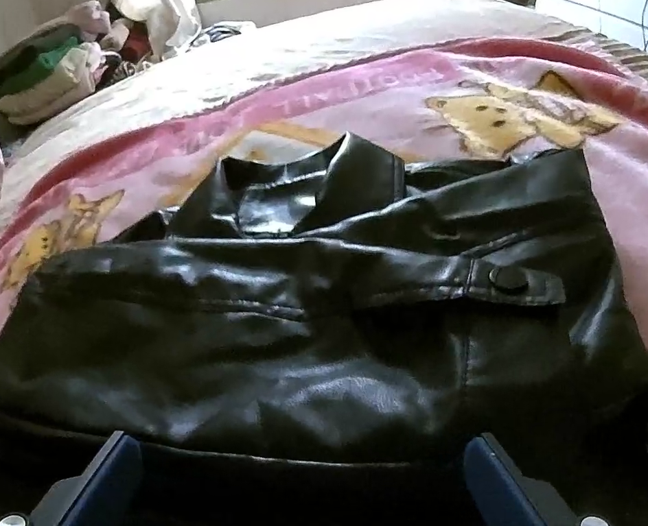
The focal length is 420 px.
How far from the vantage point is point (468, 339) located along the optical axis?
0.157m

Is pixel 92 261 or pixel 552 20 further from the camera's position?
pixel 552 20

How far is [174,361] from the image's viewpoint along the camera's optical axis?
211 millimetres

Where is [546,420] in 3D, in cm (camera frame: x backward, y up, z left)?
(-12.7, -5.3, -8.0)

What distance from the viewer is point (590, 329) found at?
0.163 m

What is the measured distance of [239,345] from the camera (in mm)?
211

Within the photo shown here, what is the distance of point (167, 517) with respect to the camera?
0.527 ft

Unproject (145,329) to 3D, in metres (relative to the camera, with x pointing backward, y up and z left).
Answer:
(-0.235, -0.038, 0.107)

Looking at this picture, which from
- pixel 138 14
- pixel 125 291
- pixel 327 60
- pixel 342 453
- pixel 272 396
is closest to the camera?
pixel 342 453

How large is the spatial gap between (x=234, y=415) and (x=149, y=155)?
0.518 m

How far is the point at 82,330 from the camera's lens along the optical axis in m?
0.240

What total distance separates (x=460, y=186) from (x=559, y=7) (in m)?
2.042

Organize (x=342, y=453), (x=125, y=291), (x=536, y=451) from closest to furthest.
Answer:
(x=536, y=451)
(x=342, y=453)
(x=125, y=291)

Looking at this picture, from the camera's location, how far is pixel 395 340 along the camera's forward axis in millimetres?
182

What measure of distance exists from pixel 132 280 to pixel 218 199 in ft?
0.353

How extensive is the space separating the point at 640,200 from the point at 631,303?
0.355 feet

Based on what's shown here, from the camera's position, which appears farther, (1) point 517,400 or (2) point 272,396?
(2) point 272,396

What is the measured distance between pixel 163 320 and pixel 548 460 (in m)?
0.214

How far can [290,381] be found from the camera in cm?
18.2

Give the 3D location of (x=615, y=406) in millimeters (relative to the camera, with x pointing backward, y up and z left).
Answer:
(-136, -54, -122)

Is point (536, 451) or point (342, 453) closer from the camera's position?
point (536, 451)

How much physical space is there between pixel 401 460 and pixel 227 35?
8.230 ft

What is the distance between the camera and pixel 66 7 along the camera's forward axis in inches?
78.39
